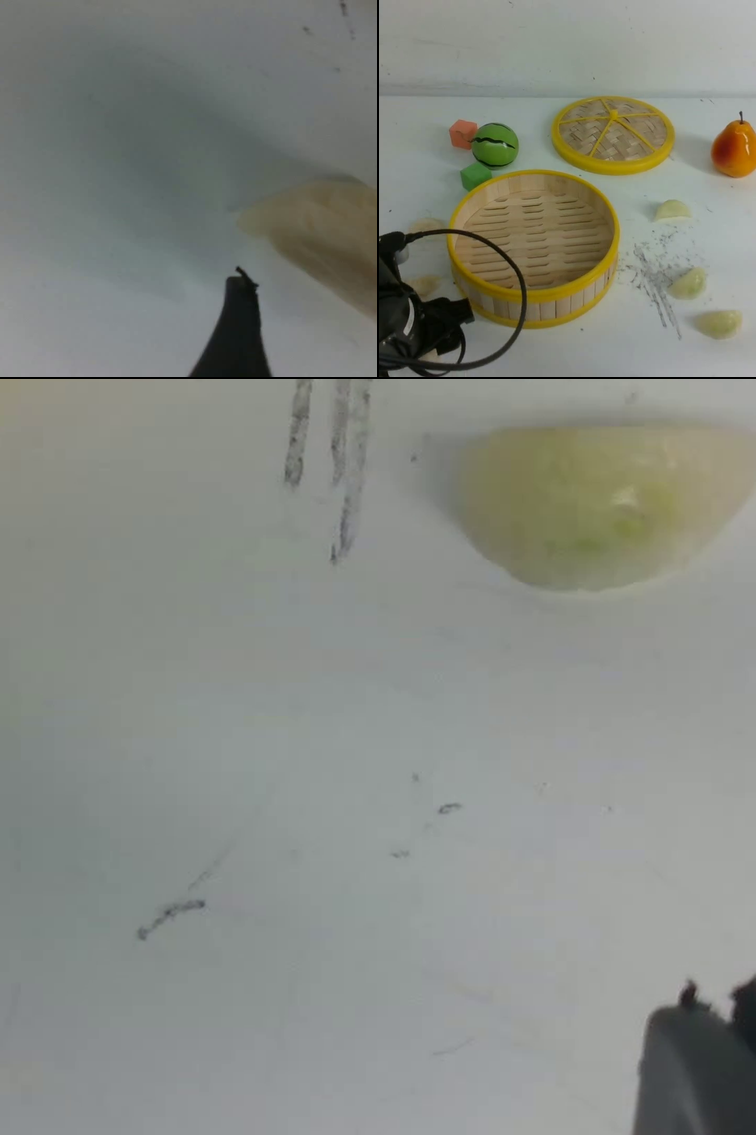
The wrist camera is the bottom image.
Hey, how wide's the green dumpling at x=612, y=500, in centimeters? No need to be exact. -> 3
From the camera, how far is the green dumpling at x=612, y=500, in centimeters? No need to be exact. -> 23
